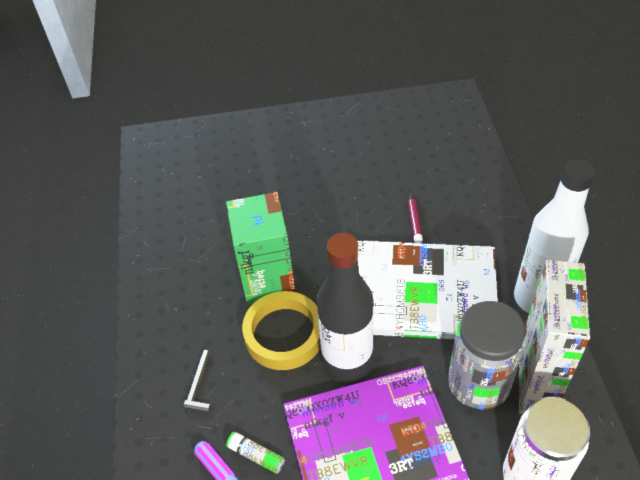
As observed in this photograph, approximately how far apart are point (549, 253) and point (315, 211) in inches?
13.54

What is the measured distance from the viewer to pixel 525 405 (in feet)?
2.71

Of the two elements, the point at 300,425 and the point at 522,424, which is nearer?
the point at 522,424

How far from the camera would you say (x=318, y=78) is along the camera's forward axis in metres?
2.18

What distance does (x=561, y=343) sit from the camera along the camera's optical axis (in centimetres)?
71.7

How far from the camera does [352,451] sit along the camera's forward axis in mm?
811

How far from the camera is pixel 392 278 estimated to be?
95.1 centimetres

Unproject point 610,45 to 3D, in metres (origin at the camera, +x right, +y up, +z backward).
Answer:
(0.857, 0.574, -2.204)

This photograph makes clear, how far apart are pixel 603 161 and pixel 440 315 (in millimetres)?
1200

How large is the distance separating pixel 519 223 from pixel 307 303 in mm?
317

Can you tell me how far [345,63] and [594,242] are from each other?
900 mm

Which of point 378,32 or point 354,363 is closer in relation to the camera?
point 354,363

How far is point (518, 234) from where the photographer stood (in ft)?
3.29

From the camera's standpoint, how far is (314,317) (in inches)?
35.81

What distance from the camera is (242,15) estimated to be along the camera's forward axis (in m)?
2.39

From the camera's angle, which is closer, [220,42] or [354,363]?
[354,363]

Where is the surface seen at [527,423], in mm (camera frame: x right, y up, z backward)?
(194, -172, -700)
